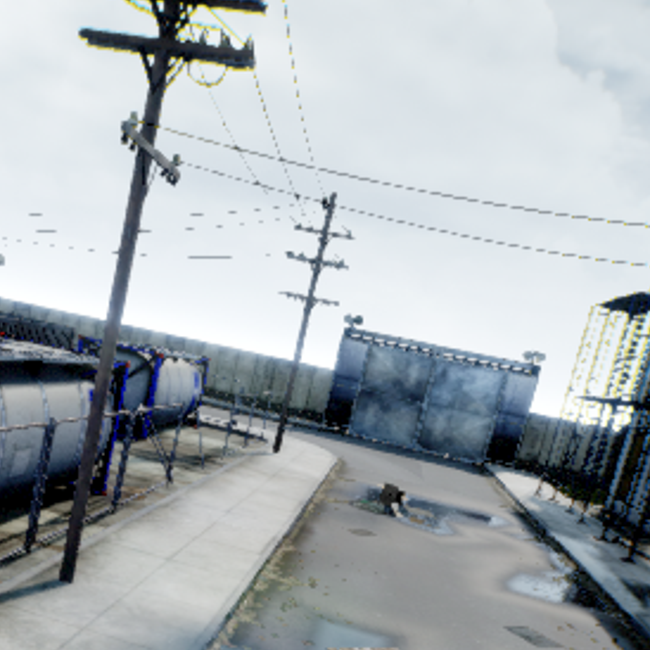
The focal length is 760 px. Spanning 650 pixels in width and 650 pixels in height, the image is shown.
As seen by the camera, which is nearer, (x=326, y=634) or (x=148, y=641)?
(x=148, y=641)

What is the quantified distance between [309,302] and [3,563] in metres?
20.3

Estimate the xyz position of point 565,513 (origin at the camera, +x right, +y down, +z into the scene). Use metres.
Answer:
(9.46, 7.77, 31.24)

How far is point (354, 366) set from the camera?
1874 inches

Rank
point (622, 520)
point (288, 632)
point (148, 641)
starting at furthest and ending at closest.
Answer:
point (622, 520) → point (288, 632) → point (148, 641)

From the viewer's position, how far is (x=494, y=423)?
46.6 m

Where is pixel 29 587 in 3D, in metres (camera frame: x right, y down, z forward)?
(-4.12, 3.64, 9.67)

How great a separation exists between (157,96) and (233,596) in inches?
289

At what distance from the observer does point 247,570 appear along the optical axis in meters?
13.0

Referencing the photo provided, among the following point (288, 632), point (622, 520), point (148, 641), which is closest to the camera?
point (148, 641)

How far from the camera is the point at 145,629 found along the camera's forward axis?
9.23m

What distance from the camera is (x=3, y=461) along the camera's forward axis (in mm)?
11238

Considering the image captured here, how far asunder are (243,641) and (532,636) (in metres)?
6.35

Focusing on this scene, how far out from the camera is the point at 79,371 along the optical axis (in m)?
14.7

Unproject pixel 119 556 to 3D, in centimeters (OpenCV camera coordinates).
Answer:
(-347, 391, 1201)

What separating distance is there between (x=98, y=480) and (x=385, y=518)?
9.63 m

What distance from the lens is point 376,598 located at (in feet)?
45.5

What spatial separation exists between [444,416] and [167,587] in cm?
3719

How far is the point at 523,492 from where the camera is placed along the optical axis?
116 ft

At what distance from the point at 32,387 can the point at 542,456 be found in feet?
128

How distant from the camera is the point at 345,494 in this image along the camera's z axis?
974 inches

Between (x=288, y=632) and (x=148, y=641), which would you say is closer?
(x=148, y=641)
